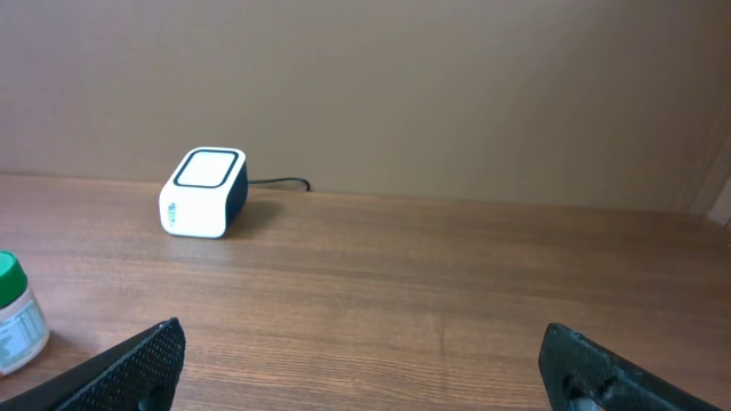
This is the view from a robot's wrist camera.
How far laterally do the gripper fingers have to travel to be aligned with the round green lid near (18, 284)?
26.5 cm left
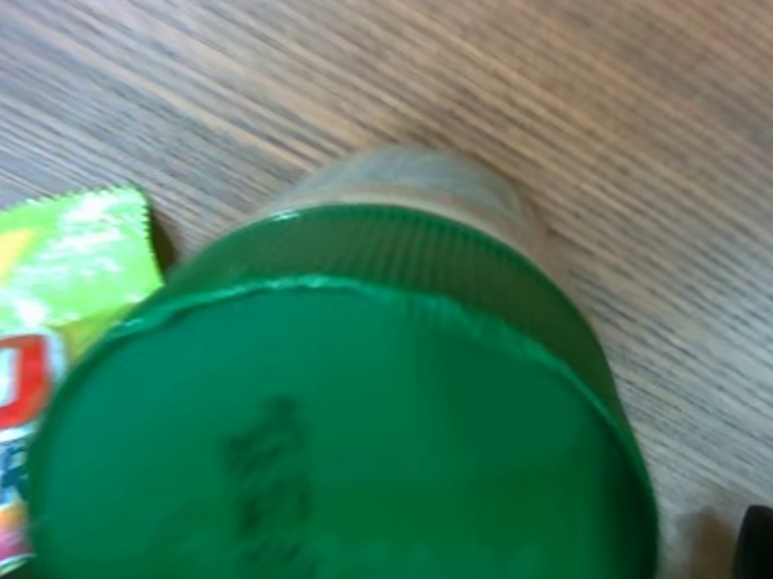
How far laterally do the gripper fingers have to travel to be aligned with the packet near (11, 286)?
9.7 cm left
